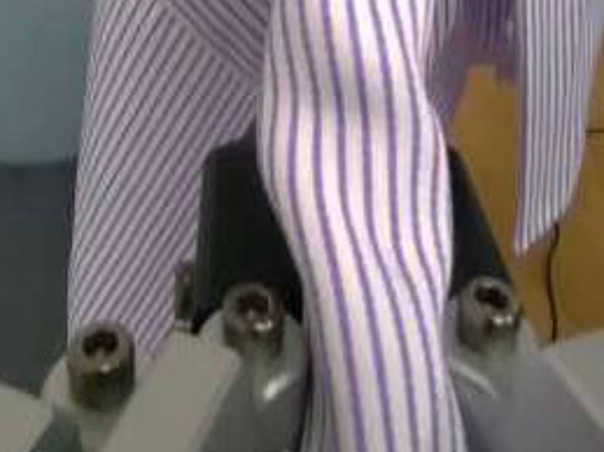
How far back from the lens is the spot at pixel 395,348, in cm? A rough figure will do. ~10 cm
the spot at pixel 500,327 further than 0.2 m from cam Nope
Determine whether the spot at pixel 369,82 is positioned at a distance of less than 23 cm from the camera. Yep
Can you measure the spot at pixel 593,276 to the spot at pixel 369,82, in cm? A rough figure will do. ~121 cm
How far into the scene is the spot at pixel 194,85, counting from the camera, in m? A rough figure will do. ~0.16 m
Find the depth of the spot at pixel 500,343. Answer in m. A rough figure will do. ~0.10 m
